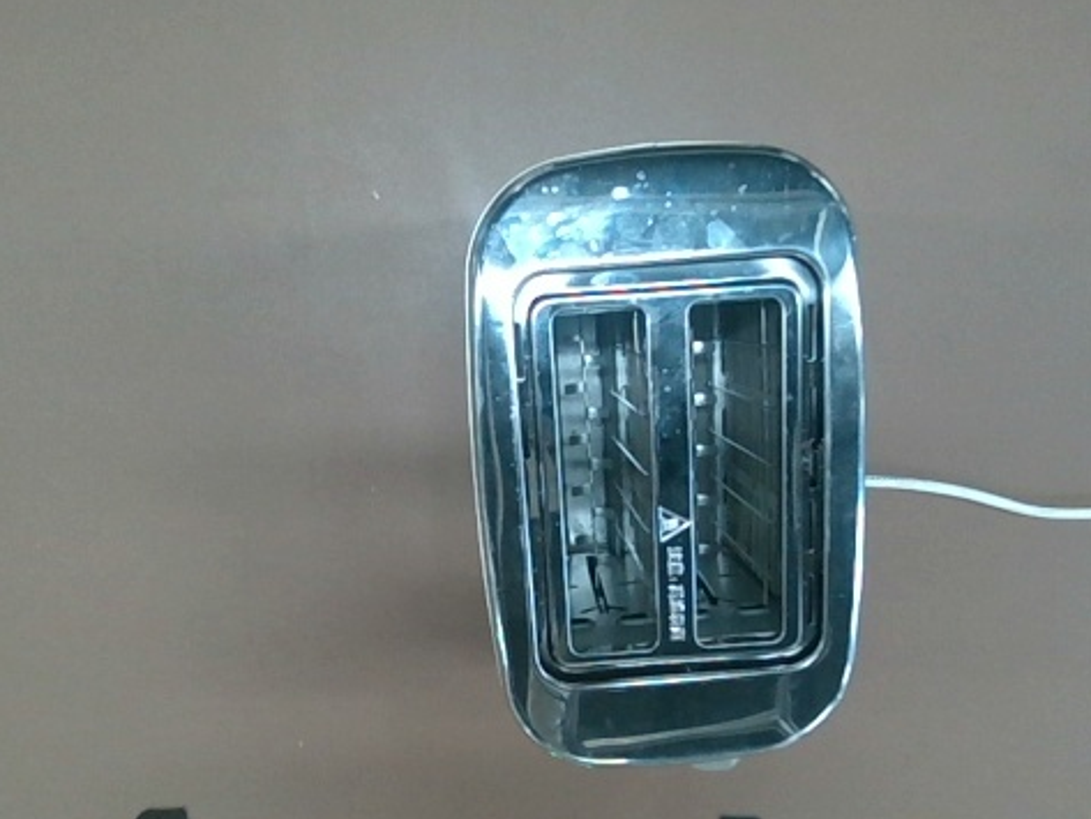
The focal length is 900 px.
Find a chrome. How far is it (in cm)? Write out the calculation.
Pixel: (665, 344)
Edge pixels: (665, 146), (665, 760)
Span in the image = 760 − 146 = 614 px
Physical span ≈ 24.7 cm
Depth = focal length × physical span ÷ span in the image = 900 × 24.7 ÷ 614 = 36.2 cm
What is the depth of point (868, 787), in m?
0.588
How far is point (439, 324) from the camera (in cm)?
52.1
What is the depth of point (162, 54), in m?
0.489
